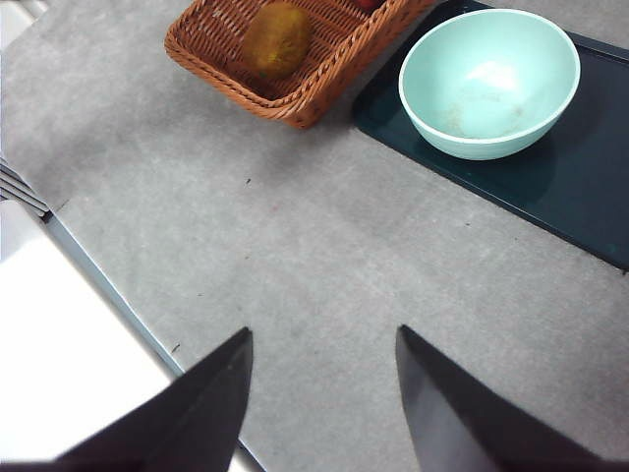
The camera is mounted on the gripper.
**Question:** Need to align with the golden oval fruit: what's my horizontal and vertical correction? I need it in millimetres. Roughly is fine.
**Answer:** Left 40 millimeters, then up 93 millimeters.

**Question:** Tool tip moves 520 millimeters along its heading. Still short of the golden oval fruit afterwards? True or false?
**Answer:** False.

